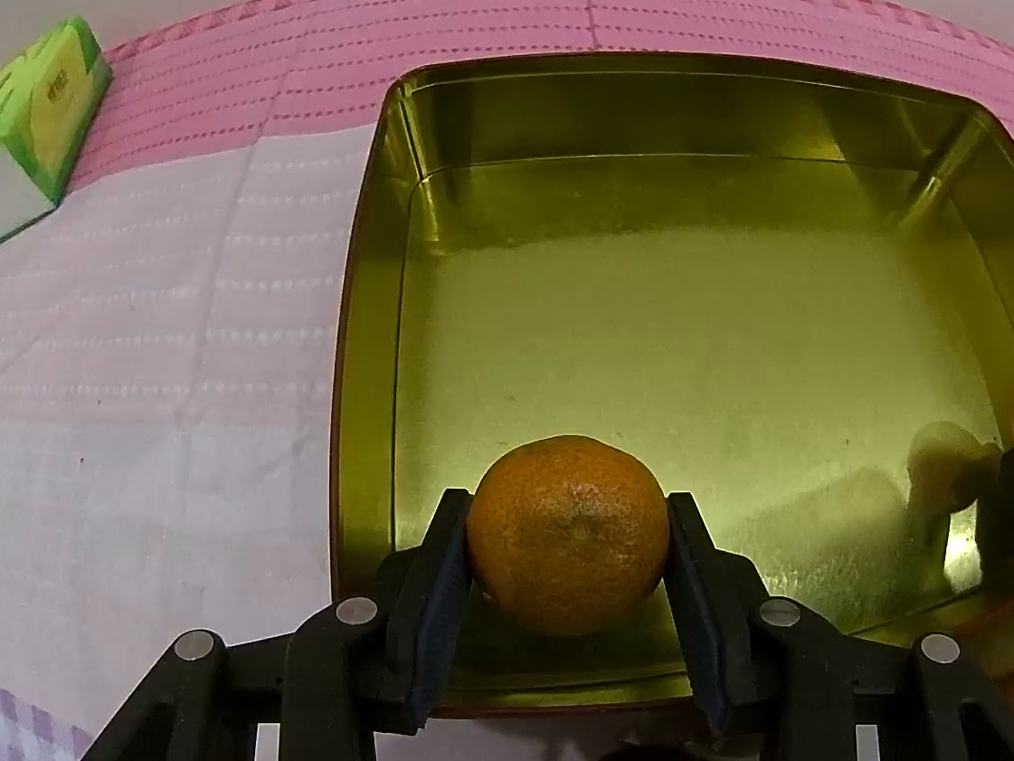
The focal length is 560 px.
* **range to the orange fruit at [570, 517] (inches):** 4
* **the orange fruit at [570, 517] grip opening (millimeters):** 38
